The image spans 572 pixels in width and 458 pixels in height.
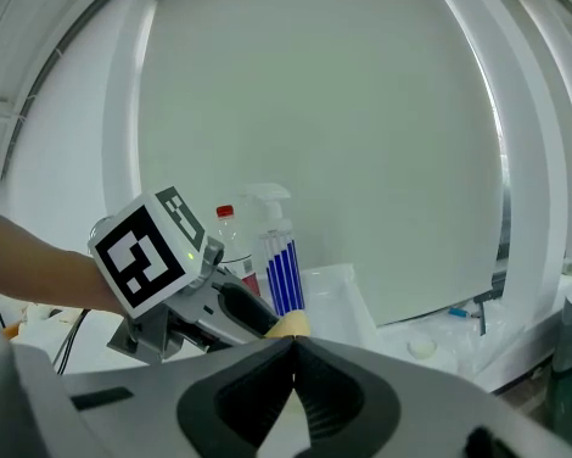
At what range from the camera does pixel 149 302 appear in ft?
0.339

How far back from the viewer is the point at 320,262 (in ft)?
1.948

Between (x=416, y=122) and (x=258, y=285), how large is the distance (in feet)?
2.236

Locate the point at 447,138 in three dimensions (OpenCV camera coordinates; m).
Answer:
(0.543, -0.321, 0.471)

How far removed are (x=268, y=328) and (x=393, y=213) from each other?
53.3cm

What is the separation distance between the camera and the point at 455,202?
20.03 inches

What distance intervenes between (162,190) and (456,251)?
857 millimetres

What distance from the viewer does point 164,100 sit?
596 mm

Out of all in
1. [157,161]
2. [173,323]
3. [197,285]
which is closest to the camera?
[173,323]

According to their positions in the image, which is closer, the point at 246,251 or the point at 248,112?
the point at 246,251

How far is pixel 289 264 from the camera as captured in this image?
0.968 ft

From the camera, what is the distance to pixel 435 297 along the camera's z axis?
58.1cm

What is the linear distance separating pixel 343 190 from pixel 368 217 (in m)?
0.116

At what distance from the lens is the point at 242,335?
143 mm

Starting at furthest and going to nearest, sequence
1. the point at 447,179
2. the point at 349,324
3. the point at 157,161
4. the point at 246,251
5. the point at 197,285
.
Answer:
the point at 157,161
the point at 447,179
the point at 246,251
the point at 349,324
the point at 197,285

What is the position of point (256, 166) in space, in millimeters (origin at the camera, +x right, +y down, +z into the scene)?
(-96, -202, 580)

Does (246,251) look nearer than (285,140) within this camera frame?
Yes

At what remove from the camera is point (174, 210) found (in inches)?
5.24

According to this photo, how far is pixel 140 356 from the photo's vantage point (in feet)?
0.424

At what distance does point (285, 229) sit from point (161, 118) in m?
0.735

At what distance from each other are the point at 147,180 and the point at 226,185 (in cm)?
36.2

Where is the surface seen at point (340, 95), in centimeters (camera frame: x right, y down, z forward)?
(16.7, -42.9, 51.0)

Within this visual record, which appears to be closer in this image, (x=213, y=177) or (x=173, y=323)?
(x=173, y=323)
